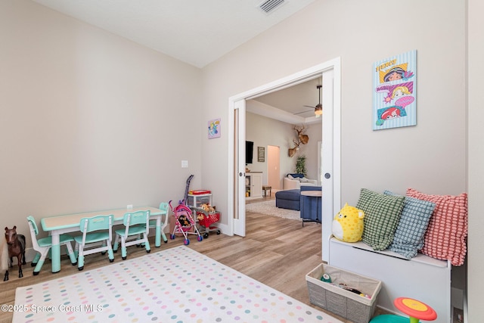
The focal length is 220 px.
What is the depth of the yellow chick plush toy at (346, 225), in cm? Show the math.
Edges: (347, 203), (347, 242)
Physical size ≈ 32.5 cm
Apparent size = 242 − 203 = 39 px
Depth = focal length × physical size / apparent size = 220 × 32.5 / 39 = 183.3 cm
